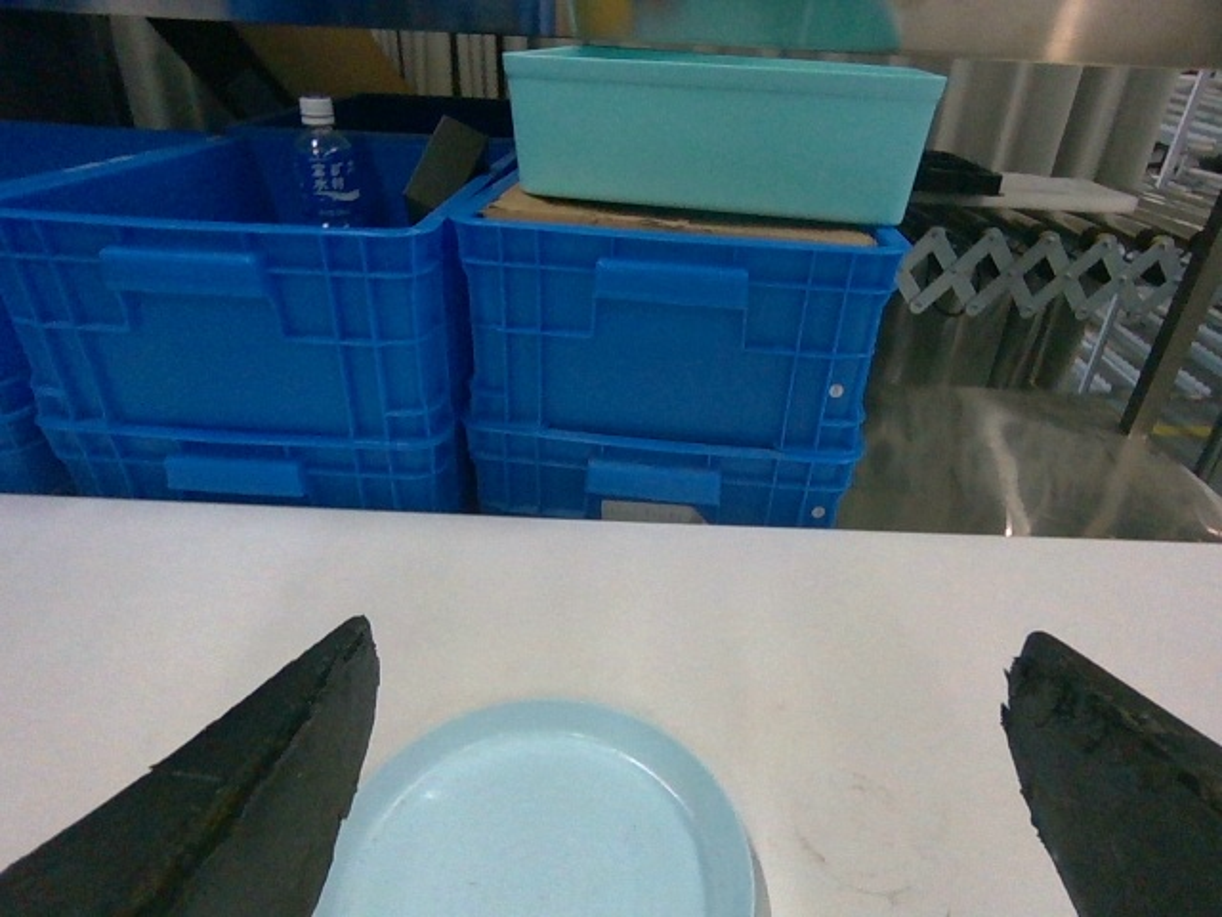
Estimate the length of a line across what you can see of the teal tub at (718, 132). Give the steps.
Real size ≈ 30.1 cm
Opposite edges: (511, 116), (922, 149)
Size in the image = sqrt((922 - 511)^2 + (149 - 116)^2) = 412 px
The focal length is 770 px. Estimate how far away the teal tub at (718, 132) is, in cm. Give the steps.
Depth = focal length * real size / size in the image = 770 * 30.1 / 412 = 56.3 cm
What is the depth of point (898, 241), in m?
0.535
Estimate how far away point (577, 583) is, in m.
0.519
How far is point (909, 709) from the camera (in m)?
0.433
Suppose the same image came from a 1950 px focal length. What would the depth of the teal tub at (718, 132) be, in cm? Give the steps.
Depth = focal length * real size / size in the image = 1950 * 30.1 / 412 = 142.5 cm
